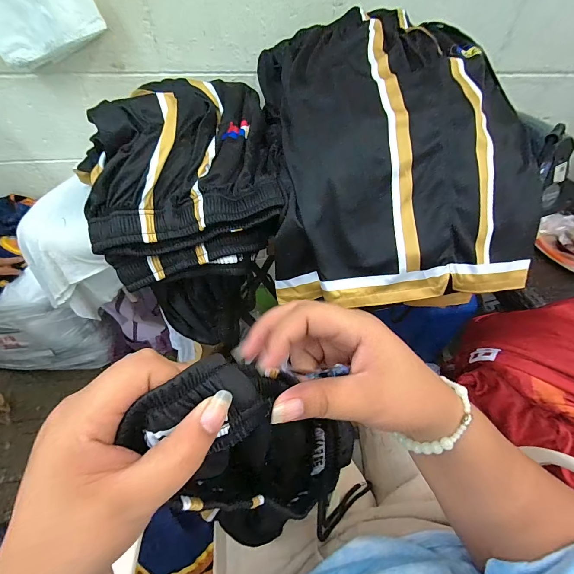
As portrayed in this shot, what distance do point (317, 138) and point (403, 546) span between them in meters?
0.450

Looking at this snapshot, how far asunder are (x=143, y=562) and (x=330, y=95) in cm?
90.8

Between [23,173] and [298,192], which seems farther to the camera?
[23,173]

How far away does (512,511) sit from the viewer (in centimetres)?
22.0

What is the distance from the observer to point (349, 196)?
384 millimetres

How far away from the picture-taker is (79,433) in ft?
0.447

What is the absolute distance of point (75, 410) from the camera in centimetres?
14.0

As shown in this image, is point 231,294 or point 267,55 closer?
point 231,294

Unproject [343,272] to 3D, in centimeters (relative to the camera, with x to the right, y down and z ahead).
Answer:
(7.3, -1.9, 40.1)

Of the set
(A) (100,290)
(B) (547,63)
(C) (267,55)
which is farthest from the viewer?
(B) (547,63)

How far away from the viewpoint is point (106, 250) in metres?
0.407

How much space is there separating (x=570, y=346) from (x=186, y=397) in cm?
59.0

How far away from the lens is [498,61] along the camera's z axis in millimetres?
780

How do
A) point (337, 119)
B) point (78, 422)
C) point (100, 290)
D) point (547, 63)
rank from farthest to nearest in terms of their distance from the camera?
point (547, 63), point (100, 290), point (337, 119), point (78, 422)

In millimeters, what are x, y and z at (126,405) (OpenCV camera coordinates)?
(-74, 55, 145)

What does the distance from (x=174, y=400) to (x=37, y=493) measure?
0.065 meters

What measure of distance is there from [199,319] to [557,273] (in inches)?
40.00

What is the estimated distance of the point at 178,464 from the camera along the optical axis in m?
0.140

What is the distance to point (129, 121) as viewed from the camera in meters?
0.399

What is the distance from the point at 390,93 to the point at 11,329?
1038mm

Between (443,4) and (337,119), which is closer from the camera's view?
(337,119)

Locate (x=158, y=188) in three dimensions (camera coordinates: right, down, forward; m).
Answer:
(-0.166, -0.128, 0.407)

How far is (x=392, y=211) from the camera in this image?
1.296ft
